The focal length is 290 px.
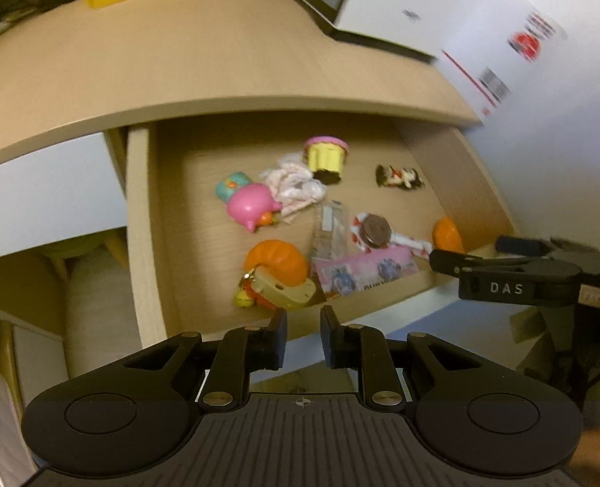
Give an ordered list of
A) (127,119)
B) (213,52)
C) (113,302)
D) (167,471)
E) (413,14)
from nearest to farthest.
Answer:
(167,471) → (127,119) → (213,52) → (413,14) → (113,302)

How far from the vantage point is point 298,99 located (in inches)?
9.28

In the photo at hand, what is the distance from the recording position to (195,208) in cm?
29.3

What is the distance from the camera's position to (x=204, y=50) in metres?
0.239

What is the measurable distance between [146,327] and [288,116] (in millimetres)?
343

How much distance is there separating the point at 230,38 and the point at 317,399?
34.5 centimetres

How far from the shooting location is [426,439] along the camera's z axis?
45 mm

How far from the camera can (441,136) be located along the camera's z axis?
37.2 centimetres

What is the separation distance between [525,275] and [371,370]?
0.135m

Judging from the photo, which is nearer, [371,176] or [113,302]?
[371,176]

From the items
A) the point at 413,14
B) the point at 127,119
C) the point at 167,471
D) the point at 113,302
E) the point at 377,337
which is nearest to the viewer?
the point at 167,471

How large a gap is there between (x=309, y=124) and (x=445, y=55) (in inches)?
10.41

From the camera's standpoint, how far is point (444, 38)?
13.09 inches

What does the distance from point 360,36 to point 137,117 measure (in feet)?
1.003

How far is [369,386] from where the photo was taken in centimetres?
6.5

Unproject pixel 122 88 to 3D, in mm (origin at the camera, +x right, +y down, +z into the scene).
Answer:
(-153, -135, 189)

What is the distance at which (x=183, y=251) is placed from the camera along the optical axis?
0.889 feet

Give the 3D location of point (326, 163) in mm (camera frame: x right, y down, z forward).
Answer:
(30, -91, 322)

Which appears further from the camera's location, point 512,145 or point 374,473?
point 512,145

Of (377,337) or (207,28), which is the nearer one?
(377,337)

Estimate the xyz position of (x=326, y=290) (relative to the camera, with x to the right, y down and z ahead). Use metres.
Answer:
(0.025, 0.044, 0.270)

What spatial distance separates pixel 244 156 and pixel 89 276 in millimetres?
835

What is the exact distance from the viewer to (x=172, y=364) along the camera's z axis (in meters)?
0.071
